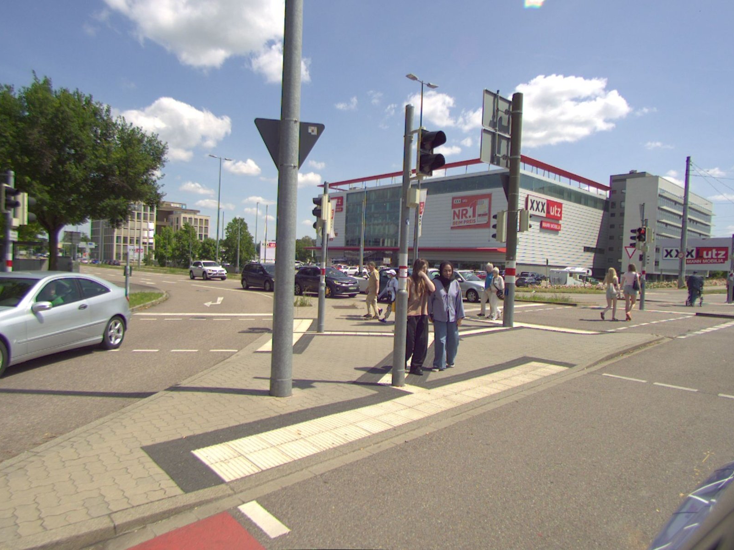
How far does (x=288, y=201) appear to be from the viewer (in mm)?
5132

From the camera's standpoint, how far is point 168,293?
22.5 m

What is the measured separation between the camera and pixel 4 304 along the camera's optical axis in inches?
236

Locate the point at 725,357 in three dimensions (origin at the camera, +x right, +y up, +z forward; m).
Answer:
(6.18, -1.37, 8.35)

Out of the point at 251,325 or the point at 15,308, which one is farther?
the point at 251,325

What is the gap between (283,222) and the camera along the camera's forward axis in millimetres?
5121

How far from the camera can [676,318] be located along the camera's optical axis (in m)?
14.8

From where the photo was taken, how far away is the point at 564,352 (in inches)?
329

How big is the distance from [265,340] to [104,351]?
9.77 ft

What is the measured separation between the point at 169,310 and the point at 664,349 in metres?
13.6

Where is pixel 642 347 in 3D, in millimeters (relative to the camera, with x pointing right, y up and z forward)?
(5439, -1386, 9455)

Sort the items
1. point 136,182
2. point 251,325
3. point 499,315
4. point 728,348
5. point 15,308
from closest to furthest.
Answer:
point 15,308 < point 728,348 < point 251,325 < point 499,315 < point 136,182

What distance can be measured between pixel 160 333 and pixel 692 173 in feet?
161

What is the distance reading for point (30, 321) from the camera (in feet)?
20.1

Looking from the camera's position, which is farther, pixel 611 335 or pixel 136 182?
pixel 136 182

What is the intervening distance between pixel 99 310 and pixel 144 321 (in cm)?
459

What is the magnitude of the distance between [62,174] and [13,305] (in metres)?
22.0

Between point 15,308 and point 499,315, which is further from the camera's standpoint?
point 499,315

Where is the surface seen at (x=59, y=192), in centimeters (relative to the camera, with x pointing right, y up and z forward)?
(-1592, 411, 2250)

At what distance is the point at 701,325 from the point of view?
1319 cm

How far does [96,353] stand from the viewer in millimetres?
7473

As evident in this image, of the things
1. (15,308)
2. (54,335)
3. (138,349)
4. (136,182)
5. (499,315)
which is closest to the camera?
(15,308)

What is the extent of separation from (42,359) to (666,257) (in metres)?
77.0
